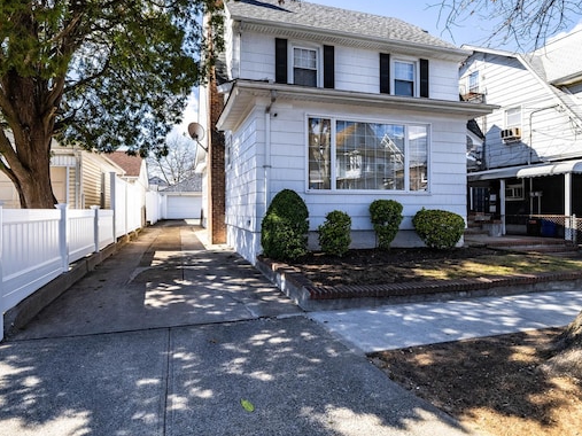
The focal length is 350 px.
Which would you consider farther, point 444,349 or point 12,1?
point 12,1

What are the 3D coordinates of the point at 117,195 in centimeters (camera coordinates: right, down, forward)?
(-542, -70, 1061)

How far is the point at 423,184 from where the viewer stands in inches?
346

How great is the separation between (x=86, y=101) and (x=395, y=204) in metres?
8.29

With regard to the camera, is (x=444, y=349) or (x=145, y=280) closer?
(x=444, y=349)

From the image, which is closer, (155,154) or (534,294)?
(534,294)

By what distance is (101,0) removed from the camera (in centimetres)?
678

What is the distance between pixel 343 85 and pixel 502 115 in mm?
9246

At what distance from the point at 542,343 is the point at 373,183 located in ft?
16.8

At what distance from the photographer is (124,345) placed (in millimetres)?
3466

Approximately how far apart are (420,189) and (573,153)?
8.02 meters

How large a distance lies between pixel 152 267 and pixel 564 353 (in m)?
6.72

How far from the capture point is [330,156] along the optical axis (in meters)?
7.92

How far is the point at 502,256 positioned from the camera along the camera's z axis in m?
7.98

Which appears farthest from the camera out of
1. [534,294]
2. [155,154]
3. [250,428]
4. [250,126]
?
[155,154]

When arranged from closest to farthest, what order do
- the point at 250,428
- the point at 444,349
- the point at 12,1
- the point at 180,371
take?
1. the point at 250,428
2. the point at 180,371
3. the point at 444,349
4. the point at 12,1

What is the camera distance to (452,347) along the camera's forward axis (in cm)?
366

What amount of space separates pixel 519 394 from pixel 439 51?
34.3 feet

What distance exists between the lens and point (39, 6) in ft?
17.5

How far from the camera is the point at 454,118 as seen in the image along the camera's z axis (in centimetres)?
881

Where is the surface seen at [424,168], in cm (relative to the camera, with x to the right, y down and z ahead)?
(321, -122, 877)

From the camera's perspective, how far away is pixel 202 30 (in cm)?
855

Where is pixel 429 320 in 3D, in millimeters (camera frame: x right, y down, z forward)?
(1688, 1256, 4458)
